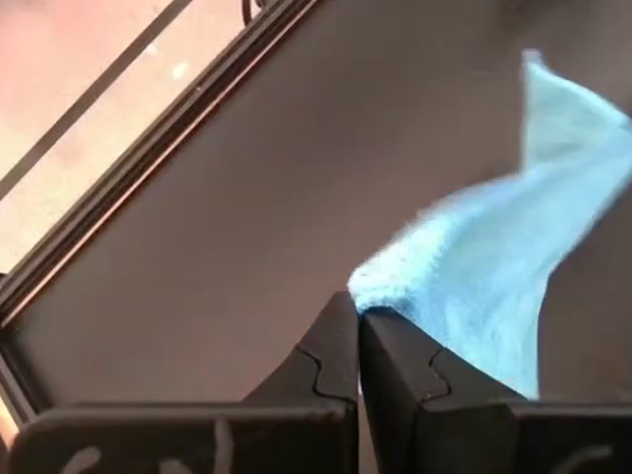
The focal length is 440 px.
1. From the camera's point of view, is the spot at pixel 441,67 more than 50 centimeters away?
No.
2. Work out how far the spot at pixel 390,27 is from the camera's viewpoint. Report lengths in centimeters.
About 40.2 centimeters.
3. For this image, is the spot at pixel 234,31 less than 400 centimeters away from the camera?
Yes.
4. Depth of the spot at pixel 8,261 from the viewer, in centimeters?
About 151.6 centimeters.
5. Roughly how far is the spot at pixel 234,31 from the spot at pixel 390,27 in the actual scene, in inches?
About 50.1 inches.
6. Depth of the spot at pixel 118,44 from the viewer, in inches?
About 64.7 inches.
